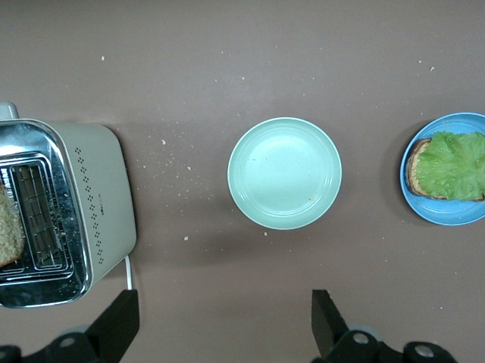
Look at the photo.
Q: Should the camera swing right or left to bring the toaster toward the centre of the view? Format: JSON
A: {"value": "left"}
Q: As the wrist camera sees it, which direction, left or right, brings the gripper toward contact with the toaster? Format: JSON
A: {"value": "left"}
